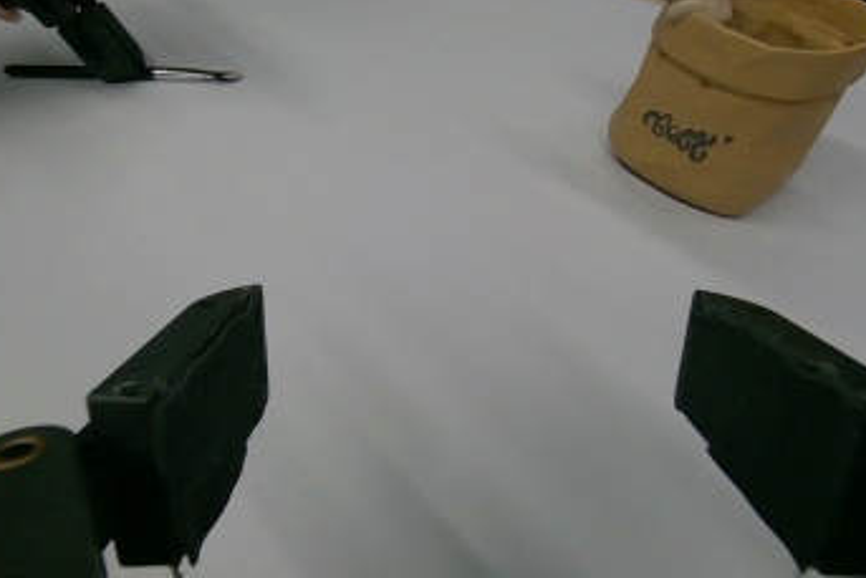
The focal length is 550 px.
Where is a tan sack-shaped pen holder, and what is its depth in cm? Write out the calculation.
Location: (733, 97)
Opposite edges: (652, 40), (821, 125)
Size in pixels = sqrt((821 - 652)^2 + (125 - 40)^2) = 189 px
True size ≈ 7.2 cm
Distance = focal length * true size / size in pixels = 550 * 7.2 / 189 = 21.0 cm
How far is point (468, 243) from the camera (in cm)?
23.7
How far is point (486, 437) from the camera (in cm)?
17.7
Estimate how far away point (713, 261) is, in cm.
22.5
